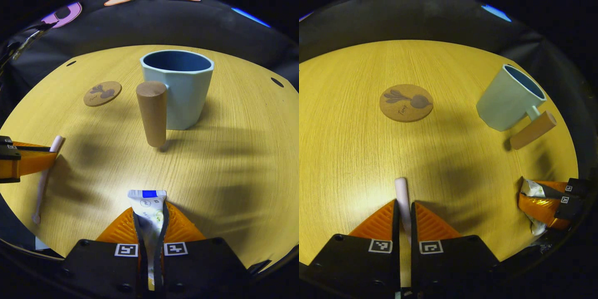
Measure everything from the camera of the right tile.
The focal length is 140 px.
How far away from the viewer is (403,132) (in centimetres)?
15.9

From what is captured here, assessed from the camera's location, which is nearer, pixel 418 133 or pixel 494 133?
pixel 418 133

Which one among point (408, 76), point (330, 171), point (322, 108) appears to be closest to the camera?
point (330, 171)

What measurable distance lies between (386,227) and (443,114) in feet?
0.57

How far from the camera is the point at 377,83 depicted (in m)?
0.18

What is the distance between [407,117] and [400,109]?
1.9 centimetres

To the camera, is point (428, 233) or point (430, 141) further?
point (430, 141)

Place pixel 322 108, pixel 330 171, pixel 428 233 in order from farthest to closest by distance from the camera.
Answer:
pixel 322 108, pixel 330 171, pixel 428 233

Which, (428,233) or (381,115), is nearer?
(428,233)

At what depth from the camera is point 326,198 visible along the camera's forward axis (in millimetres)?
96

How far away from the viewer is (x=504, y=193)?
17.3 cm

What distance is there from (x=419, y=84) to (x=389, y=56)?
0.16m

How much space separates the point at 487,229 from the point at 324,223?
212mm

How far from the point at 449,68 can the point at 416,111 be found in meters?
0.18

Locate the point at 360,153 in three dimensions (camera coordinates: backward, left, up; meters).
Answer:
(-0.132, 0.103, -0.005)

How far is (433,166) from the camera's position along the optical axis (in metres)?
0.15

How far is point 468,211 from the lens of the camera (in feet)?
0.48

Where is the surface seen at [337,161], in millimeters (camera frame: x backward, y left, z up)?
(-117, 131, -17)

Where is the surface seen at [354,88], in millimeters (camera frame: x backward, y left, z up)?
(-164, 151, 124)

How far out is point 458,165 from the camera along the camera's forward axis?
0.544ft

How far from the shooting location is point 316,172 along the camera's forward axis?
0.331ft

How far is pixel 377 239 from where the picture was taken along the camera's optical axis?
57 mm

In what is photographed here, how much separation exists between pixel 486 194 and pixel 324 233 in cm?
21.8
